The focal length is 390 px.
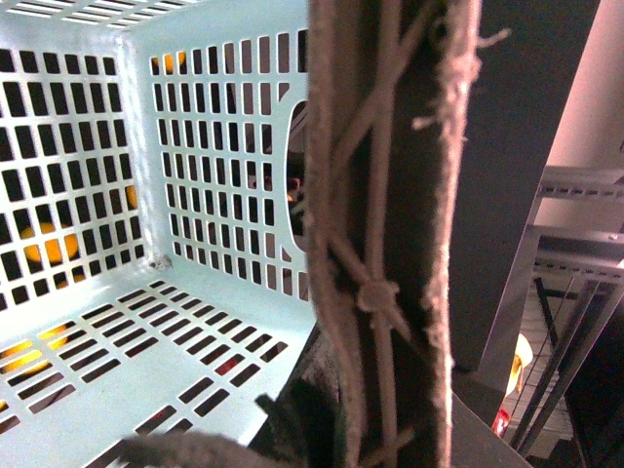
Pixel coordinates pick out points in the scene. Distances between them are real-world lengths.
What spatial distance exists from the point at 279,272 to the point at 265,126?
11.0cm

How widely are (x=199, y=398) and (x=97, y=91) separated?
0.234m

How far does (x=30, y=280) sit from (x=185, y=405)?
152 mm

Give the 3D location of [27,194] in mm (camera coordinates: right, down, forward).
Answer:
(-196, -31, 266)

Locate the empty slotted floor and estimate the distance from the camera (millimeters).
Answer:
[245, 314], 315 millimeters

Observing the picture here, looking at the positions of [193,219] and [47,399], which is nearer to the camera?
[47,399]

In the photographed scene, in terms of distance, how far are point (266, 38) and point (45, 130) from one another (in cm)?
16.5

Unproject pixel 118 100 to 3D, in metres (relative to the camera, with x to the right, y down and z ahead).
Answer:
(-0.152, -0.109, 0.303)

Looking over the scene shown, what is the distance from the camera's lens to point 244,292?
0.327 metres

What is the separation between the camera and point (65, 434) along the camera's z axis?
0.220 metres

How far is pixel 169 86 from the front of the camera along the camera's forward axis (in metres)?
0.303

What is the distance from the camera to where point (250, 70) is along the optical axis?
273mm

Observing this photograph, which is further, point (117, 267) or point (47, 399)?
point (117, 267)

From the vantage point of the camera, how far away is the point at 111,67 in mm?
293

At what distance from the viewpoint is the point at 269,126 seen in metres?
0.268

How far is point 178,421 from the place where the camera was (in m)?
0.226

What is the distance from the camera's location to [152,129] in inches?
12.58
